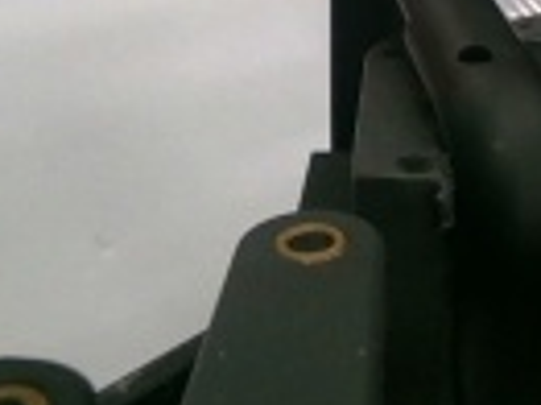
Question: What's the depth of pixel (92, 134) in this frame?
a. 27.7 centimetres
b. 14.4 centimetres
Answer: a

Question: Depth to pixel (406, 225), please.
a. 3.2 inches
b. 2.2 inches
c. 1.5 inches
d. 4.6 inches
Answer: a

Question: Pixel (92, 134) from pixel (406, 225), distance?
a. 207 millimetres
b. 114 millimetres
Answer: a

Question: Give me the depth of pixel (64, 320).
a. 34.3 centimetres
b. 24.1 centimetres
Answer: b

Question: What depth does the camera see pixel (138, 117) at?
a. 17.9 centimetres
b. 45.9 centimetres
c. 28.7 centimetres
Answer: c

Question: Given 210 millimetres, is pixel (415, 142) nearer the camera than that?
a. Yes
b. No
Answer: a

